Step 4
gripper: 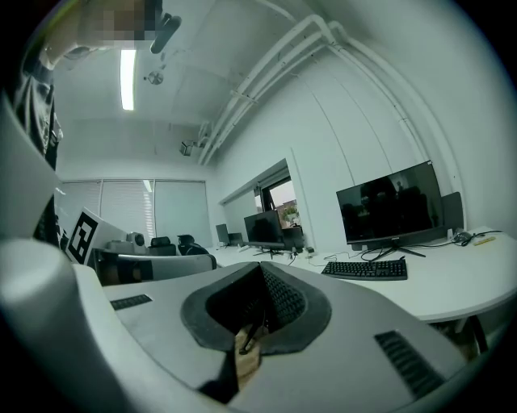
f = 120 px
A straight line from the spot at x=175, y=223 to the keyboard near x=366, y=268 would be 10 ft long.
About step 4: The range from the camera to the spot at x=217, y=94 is 6 ft.
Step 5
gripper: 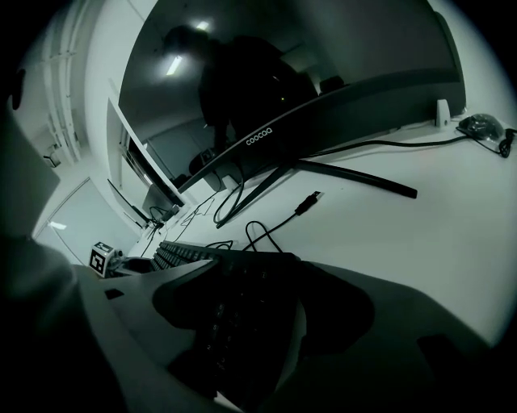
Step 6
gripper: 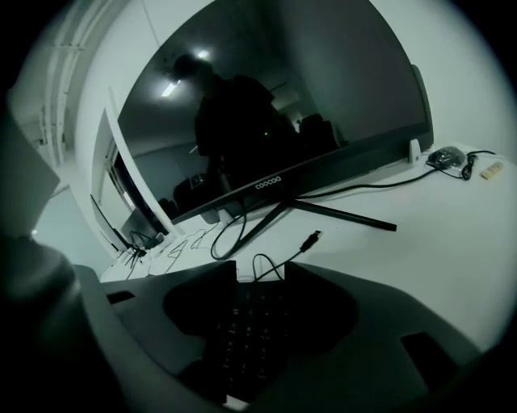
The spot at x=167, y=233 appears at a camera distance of 2 ft.
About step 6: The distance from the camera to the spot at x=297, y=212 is 1 ft.
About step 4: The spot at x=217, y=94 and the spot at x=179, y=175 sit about 6 ft from each other.
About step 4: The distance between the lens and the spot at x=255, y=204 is 7 ft.
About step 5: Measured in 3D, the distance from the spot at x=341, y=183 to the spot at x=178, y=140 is 1 ft.
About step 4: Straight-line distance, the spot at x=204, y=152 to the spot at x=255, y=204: 5 ft.
